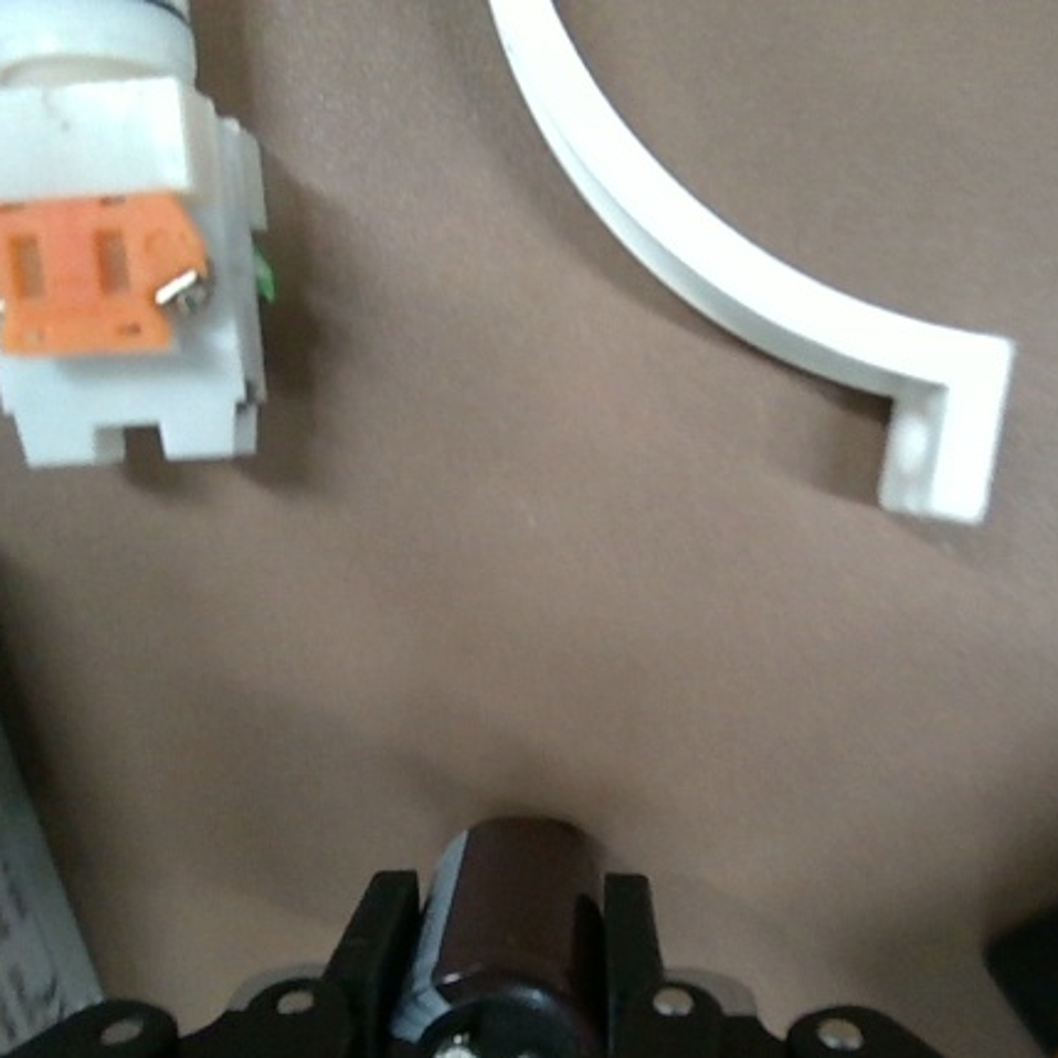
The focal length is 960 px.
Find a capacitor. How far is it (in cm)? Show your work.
Position in the image: (496, 1054)
Edge pixels: (405, 990), (602, 990)
Size in the image = 602 − 405 = 197 px
True size ≈ 2.7 cm
Depth = focal length × true size / size in the image = 960 × 2.7 / 197 = 13.2 cm
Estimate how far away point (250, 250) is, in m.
0.14
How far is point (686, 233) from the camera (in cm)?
13.3
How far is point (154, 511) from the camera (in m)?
0.16
